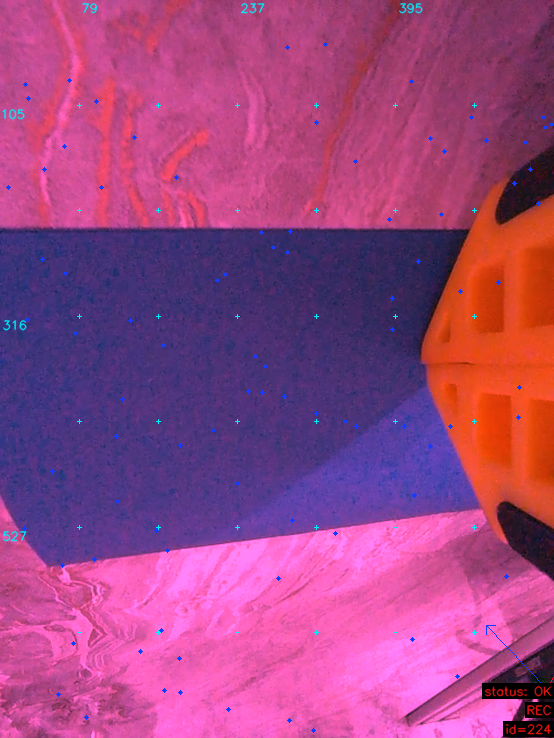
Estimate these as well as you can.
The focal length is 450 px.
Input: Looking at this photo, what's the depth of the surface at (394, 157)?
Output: 6.4 cm
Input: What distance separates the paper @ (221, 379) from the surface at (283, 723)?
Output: 46.0 cm
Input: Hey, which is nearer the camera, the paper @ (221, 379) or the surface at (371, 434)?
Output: The paper @ (221, 379)
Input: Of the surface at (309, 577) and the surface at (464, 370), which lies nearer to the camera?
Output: The surface at (464, 370)
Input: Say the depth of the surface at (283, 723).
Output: 41.2 cm
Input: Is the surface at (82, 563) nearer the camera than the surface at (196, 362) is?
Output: No
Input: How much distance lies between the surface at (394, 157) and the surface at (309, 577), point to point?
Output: 15.3 cm
